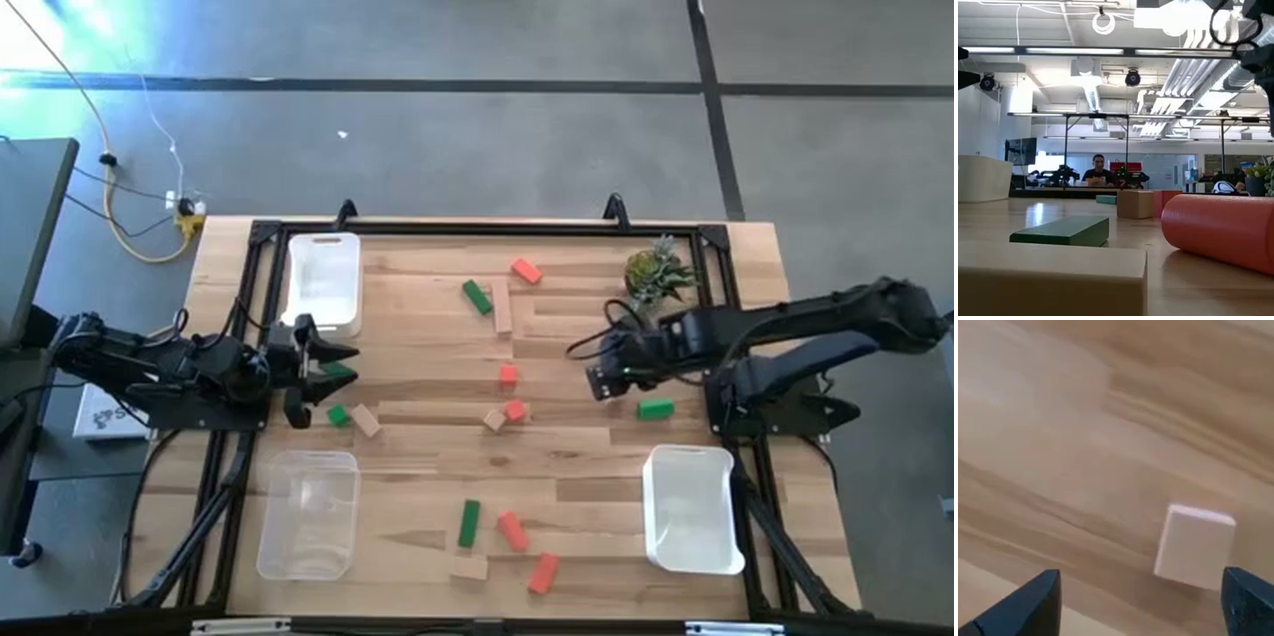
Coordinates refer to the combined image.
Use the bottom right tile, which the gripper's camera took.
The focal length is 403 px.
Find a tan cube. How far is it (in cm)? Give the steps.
Pixel: (1195, 544)
Opposite edges: (1186, 583), (1204, 510)
Size in pixels = √((1204 - 1186)² + (583 - 510)²) = 75 px
Real size ≈ 3.3 cm
Distance from the camera = focal length × real size / size in pixels = 403 × 3.3 / 75 = 17.7 cm
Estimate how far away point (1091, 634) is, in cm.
22.2
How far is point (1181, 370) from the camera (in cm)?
19.5
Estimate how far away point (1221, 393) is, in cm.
19.3
